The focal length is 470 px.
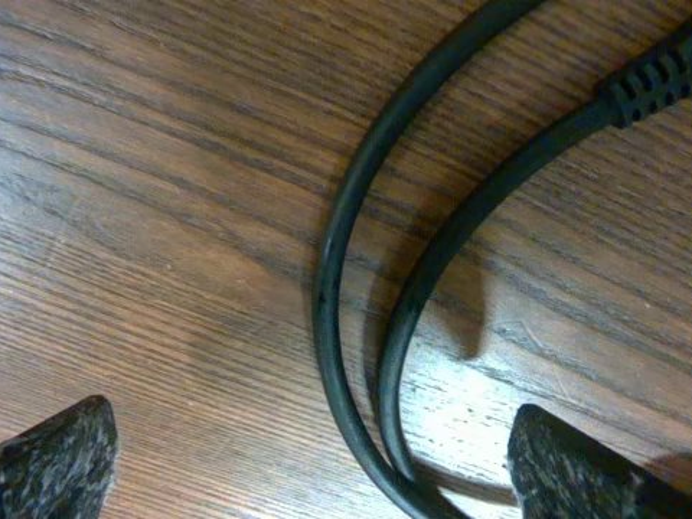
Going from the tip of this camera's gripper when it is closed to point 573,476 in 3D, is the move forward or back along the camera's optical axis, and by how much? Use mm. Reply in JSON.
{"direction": "back", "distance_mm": 18}

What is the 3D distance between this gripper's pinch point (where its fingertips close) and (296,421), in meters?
0.022

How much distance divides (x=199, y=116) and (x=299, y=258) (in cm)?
3.4

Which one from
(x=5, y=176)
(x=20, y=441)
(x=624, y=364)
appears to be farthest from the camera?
(x=624, y=364)

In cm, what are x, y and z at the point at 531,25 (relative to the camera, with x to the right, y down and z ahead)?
(3.2, -4.1, 8.3)

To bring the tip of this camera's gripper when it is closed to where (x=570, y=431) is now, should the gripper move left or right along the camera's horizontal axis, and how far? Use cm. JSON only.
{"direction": "right", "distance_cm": 4.4}

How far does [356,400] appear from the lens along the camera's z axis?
0.113 metres

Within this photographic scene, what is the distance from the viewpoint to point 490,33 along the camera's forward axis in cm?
8.2

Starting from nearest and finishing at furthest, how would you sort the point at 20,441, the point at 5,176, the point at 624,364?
the point at 20,441
the point at 5,176
the point at 624,364

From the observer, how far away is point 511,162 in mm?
90

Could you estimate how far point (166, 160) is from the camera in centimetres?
8.9

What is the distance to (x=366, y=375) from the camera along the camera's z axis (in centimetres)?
11.0

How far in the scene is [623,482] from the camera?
6.7 centimetres

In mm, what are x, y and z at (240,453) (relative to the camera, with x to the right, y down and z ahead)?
(-27, 50, 118)

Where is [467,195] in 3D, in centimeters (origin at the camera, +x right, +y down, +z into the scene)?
(2.4, -1.3, 9.4)

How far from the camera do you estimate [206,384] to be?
110mm

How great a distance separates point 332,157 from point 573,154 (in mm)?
47

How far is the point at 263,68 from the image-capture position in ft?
0.274

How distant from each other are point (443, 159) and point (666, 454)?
10.0 centimetres

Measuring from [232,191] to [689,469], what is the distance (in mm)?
136

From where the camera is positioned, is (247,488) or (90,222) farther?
(247,488)

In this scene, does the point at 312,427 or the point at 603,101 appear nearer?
the point at 603,101

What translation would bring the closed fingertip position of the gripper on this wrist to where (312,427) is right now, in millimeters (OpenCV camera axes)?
(-3, 8, 21)

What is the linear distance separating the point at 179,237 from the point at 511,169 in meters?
0.067

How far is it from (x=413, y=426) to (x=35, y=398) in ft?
0.304

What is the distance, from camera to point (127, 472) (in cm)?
11.9

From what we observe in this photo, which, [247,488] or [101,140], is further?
[247,488]
